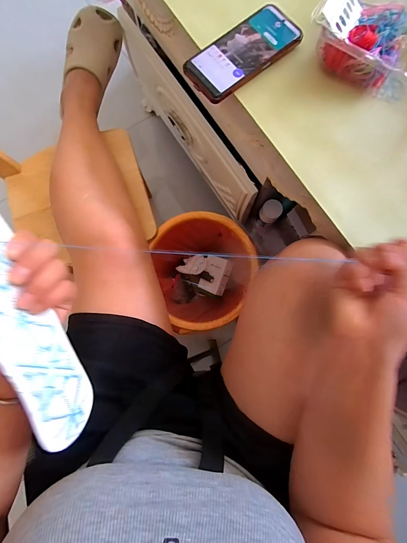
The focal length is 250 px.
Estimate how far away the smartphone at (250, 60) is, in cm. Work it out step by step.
Edge pixels: (194, 87), (290, 19)
True size parallel to the image plane: about 16.8 cm
Size in the image = sqrt((290 - 194)^2 + (87 - 19)^2) = 118 px
Depth = focal length * true size / size in the image = 250 * 16.8 / 118 = 35.6 cm
